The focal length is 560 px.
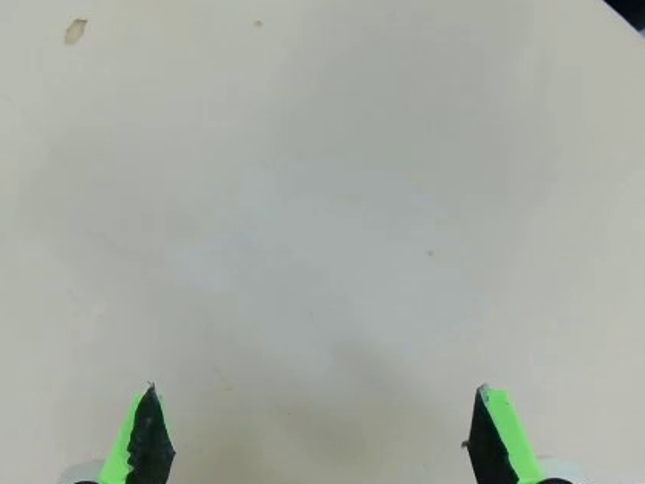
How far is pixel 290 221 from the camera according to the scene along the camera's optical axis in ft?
0.855

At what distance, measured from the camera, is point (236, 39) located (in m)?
0.272

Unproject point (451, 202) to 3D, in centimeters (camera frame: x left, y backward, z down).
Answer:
(-6.5, -27.6, -2.0)

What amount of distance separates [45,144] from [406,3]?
0.208 meters

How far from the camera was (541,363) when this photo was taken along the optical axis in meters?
0.269

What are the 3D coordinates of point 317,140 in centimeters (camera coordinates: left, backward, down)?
(0.2, -27.0, -5.0)

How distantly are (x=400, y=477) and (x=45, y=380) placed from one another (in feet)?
0.568

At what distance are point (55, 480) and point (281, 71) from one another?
0.229 meters

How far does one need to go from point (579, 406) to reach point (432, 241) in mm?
123

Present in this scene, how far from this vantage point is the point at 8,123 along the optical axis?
24.6 cm

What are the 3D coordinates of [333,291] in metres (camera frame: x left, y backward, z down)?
(-0.005, -0.258, 0.023)

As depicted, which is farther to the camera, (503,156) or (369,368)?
(503,156)

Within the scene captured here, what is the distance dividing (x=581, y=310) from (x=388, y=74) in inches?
6.45

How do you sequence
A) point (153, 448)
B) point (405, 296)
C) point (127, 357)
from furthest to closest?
point (405, 296)
point (127, 357)
point (153, 448)

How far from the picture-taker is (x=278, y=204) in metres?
0.261

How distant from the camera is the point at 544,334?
0.893 ft

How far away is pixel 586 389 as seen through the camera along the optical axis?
0.271 m

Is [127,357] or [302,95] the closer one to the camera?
[127,357]

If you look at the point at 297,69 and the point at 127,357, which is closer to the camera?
the point at 127,357

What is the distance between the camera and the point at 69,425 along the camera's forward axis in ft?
0.748

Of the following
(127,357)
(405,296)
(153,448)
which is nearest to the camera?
(153,448)

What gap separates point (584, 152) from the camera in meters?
0.295

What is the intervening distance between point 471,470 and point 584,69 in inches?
9.54
